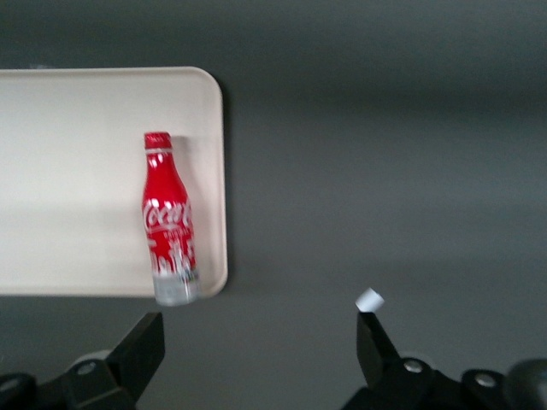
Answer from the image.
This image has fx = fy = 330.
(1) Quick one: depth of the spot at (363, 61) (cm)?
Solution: 36.6cm.
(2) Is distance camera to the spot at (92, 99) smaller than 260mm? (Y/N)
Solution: N.
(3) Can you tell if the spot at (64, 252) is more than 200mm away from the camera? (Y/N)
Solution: Y.
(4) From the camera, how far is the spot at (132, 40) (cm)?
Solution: 36.9cm.
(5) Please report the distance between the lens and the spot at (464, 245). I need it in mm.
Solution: 396mm.
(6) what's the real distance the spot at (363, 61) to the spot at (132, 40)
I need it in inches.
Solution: 10.3in.
